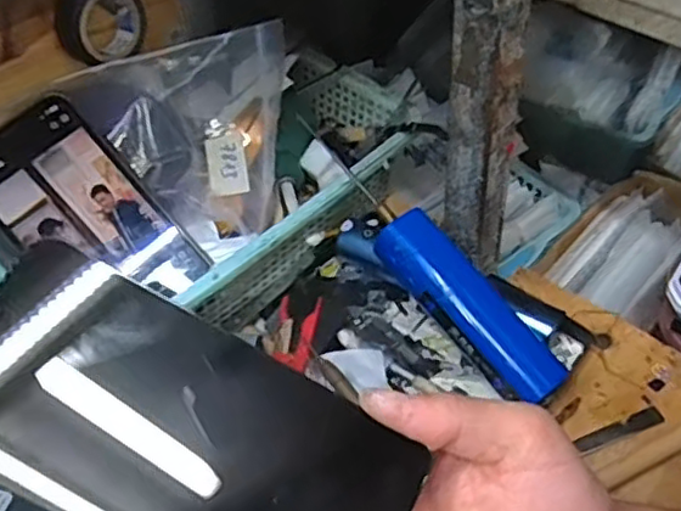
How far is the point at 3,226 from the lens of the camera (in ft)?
1.391

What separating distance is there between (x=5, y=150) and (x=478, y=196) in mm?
268

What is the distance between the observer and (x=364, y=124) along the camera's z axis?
0.528 metres

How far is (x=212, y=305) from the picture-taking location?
43.6 centimetres

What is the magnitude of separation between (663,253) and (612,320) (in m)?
0.170

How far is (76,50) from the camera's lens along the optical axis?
19.41 inches

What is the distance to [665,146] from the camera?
2.281 feet

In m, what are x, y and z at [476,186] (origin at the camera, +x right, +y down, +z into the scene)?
(0.082, -0.041, 0.433)

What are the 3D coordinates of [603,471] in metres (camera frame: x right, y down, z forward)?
(0.143, 0.117, 0.387)

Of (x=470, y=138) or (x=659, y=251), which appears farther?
(x=659, y=251)

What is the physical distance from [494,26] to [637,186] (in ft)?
1.205

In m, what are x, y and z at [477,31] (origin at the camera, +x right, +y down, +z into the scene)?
(0.069, -0.113, 0.364)

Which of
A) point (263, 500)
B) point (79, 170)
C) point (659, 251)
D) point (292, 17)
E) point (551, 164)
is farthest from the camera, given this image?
point (292, 17)

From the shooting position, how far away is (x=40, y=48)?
0.481 meters

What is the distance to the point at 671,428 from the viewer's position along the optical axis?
0.403 meters

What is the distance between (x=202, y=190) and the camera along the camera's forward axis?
0.463 m

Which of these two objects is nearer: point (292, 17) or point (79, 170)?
point (79, 170)

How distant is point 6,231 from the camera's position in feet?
1.393

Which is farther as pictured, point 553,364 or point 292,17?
point 292,17

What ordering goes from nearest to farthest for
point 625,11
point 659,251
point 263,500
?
1. point 263,500
2. point 625,11
3. point 659,251

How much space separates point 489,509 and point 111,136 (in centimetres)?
30.7

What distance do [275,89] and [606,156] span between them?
1.349 ft

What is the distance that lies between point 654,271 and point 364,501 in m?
0.414
